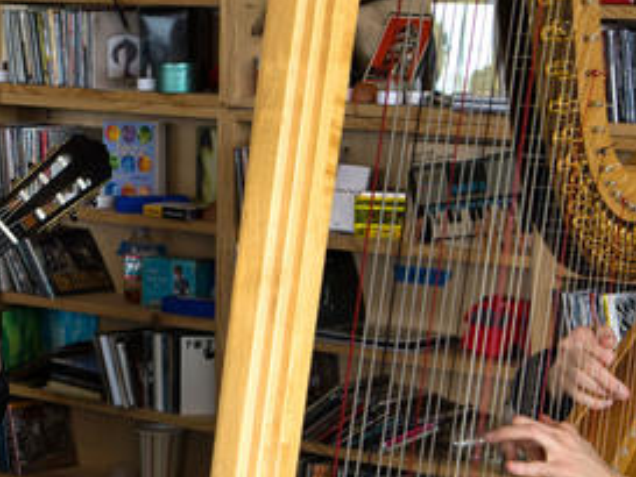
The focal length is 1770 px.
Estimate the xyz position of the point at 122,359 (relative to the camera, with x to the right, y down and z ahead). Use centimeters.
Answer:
(-41, 25, 370)

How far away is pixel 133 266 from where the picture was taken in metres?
3.79

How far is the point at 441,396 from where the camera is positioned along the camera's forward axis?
3.03 metres

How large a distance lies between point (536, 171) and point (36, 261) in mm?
2029

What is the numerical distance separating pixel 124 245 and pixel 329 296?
0.60 m

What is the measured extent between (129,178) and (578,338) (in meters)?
1.85

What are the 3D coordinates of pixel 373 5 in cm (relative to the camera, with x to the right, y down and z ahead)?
(11, -46, 353)

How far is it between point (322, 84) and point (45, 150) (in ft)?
8.97

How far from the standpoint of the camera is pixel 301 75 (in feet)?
3.78

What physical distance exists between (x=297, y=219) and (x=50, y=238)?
271cm

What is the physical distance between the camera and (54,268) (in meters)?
3.80

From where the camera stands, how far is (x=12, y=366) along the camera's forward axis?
3.89 meters

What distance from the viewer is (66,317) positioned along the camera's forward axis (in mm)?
3954

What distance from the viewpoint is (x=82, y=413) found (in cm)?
398

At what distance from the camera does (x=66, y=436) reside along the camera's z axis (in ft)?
13.0

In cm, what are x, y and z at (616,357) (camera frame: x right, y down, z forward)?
(38, 15, 226)

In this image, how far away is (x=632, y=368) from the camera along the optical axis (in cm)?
229

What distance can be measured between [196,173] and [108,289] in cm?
34
